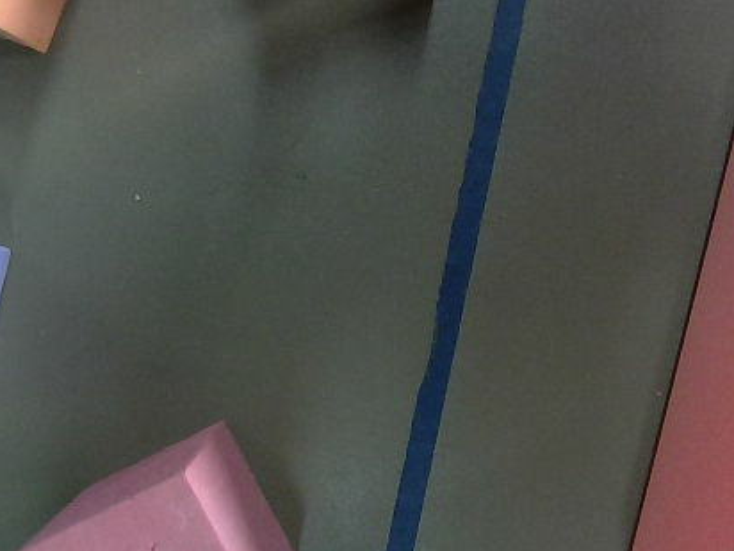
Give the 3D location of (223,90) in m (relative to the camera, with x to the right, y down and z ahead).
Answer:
(-0.051, -0.066, 0.295)

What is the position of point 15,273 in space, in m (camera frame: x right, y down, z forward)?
(-0.129, -0.001, 0.302)

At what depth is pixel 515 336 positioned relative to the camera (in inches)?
11.71

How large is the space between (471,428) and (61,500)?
0.155 metres

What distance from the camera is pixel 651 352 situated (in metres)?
0.297

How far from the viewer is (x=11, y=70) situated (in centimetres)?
29.7

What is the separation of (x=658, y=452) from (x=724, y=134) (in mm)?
115

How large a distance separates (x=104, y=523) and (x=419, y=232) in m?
0.142

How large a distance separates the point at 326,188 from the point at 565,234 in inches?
3.43

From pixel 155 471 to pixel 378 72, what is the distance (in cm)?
15.6

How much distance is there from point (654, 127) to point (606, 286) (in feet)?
0.192

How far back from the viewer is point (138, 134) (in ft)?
0.976

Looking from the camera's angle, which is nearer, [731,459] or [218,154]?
[731,459]

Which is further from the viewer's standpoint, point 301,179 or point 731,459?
point 301,179

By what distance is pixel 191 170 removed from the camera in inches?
11.72

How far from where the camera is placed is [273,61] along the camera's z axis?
0.965ft

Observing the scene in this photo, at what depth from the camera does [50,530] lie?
0.847ft

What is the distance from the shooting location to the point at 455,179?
0.295 metres

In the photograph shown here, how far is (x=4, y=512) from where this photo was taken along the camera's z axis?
1.010 feet

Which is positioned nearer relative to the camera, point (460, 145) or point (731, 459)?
point (731, 459)

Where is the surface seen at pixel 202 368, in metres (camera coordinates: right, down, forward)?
(-0.060, 0.034, 0.302)
